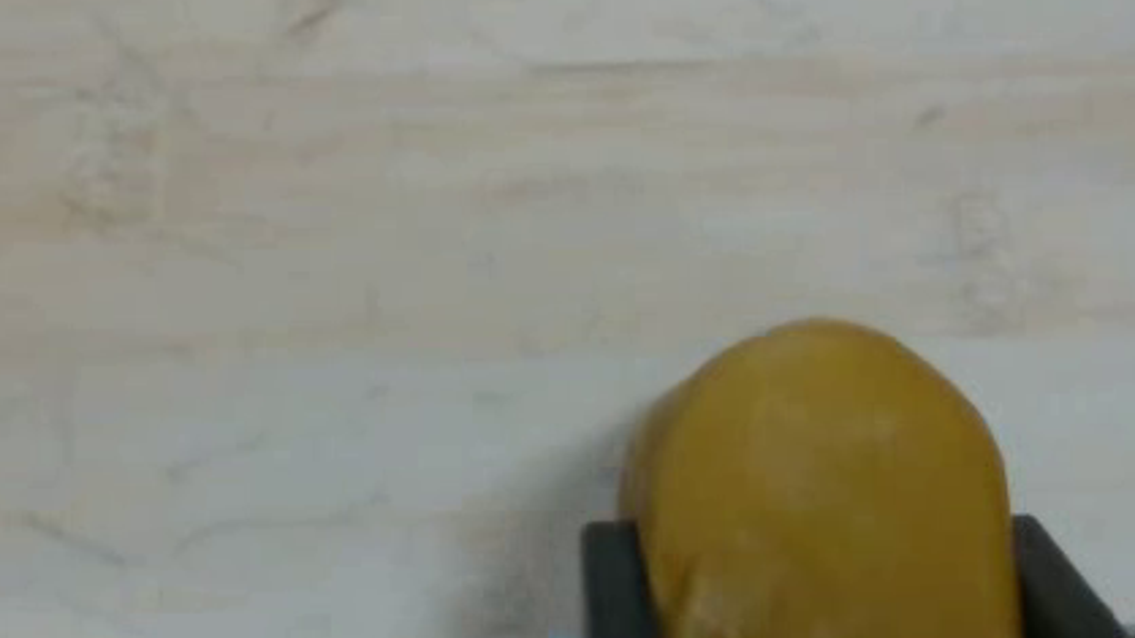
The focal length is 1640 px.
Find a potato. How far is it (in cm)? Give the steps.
Location: (848, 560)
Edge pixels: (658, 619), (1017, 577)
Apparent size = √((1017 - 658)² + (619 - 577)²) = 361 px
Actual size ≈ 3.8 cm
Distance from the camera = focal length × actual size / apparent size = 1640 × 3.8 / 361 = 17.3 cm
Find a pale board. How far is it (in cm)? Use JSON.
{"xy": [226, 180], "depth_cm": 22.9}
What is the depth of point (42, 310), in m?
0.222
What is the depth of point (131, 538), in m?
0.213
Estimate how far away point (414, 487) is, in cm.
21.7
